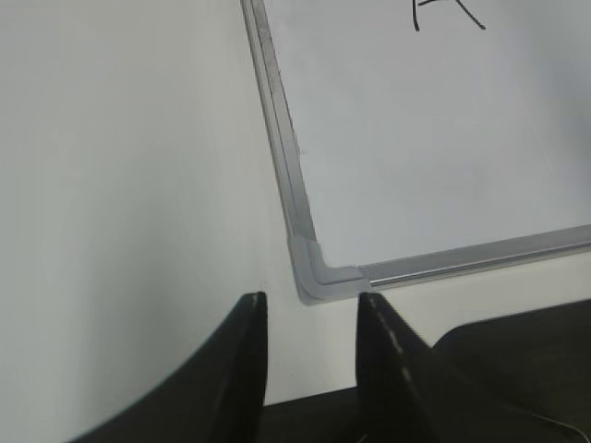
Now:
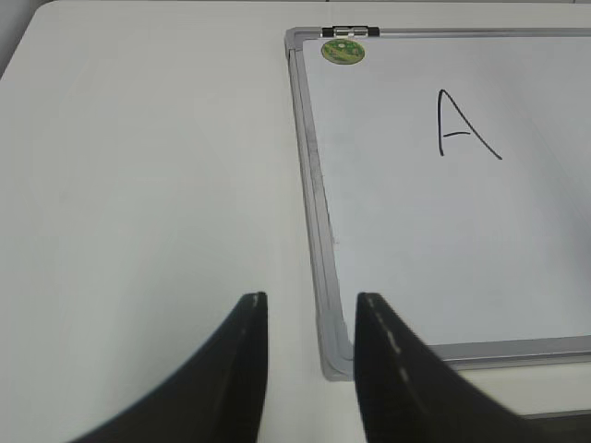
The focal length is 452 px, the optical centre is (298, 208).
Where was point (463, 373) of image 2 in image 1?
[446, 281]
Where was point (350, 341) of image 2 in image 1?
[325, 264]
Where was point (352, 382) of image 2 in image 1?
[331, 306]
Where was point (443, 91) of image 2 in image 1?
out of view
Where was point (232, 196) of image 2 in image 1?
[174, 108]
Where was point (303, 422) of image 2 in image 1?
[282, 355]
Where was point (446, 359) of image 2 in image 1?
[429, 269]
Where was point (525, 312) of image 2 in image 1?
[512, 207]
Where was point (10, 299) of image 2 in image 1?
out of view
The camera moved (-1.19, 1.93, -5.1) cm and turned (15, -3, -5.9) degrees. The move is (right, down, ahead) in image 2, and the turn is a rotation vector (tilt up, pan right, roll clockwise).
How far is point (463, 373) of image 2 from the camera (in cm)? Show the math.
Same point in image 1: (446, 281)
Lens distortion: small
With the camera's turn undone = (446, 281) rotated by (-15, 3, 5.9) degrees = (471, 432)
Disparity in y = 432 - 373 = 59 px
Pixels from centre = 432 - 208 = 224 px
Depth = (focal length * move down - pixels from centre * move ahead) / disparity = (452 * 1.93 - 224 * (-5.1)) / 59 = (872.36 - (-1142.4)) / 59 = 2014.76 / 59 = 34.1 cm
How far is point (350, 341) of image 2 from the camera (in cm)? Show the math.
Same point in image 1: (325, 264)
Lens distortion: small
With the camera's turn undone = (325, 264) rotated by (-15, 3, 5.9) degrees = (339, 396)
Disparity in y = 396 - 341 = 55 px
Pixels from centre = 396 - 208 = 188 px
Depth = (focal length * move down - pixels from centre * move ahead) / disparity = (452 * 1.93 - 188 * (-5.1)) / 55 = (872.36 - (-958.8)) / 55 = 1831.16 / 55 = 33.3 cm
